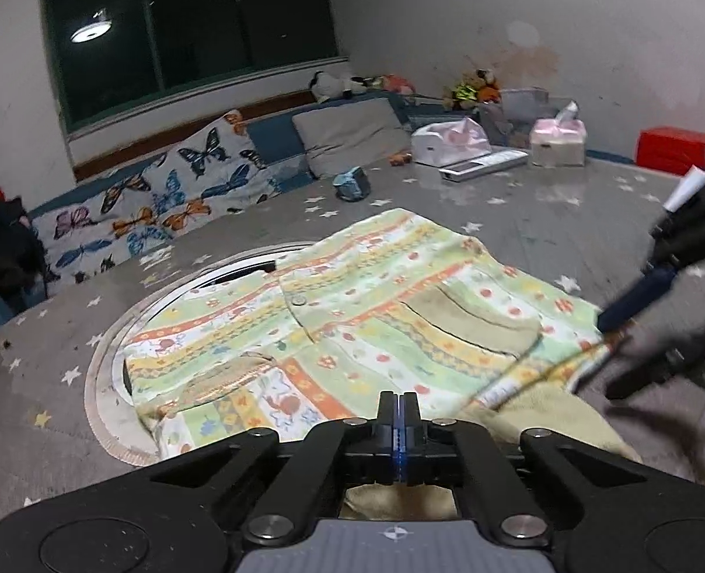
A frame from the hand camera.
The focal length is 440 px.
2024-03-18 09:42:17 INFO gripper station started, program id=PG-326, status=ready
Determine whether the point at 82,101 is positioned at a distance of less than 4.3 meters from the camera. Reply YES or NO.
YES
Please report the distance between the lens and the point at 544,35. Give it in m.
1.71
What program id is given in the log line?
PG-326
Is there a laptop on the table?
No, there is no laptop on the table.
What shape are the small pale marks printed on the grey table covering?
Star-shaped
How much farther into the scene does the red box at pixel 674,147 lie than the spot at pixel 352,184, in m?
0.55
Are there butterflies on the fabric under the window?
Yes, the fabric under the window has butterflies on it.
